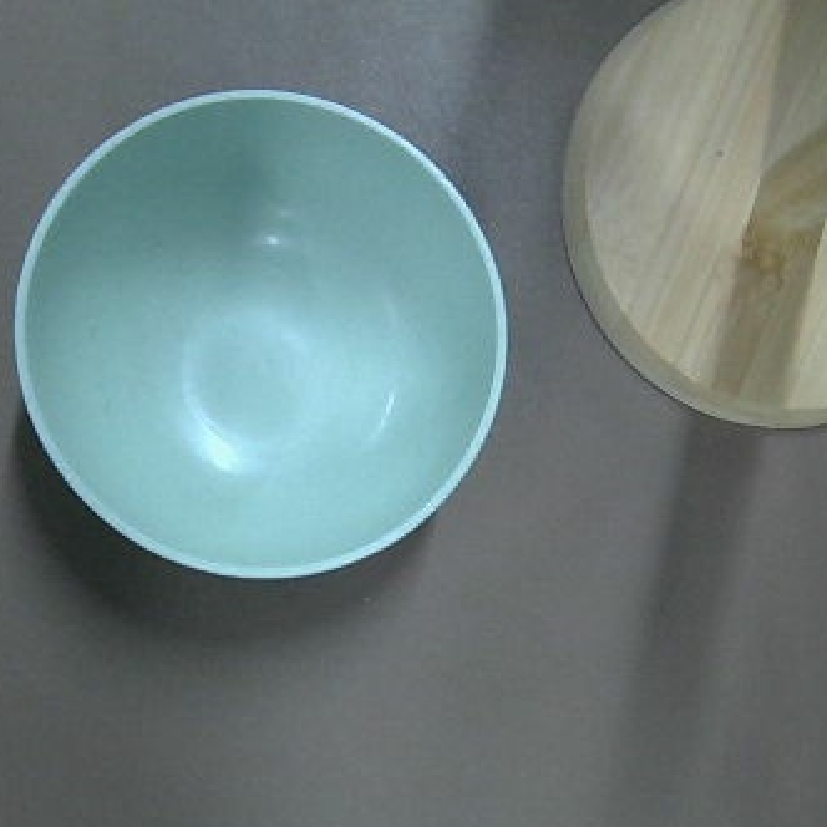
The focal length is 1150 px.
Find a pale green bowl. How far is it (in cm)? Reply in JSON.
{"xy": [262, 322], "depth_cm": 36.1}
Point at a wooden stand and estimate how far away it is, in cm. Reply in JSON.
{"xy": [783, 173], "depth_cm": 35.7}
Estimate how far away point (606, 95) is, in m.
0.370
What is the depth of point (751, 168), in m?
0.374
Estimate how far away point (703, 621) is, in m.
0.383
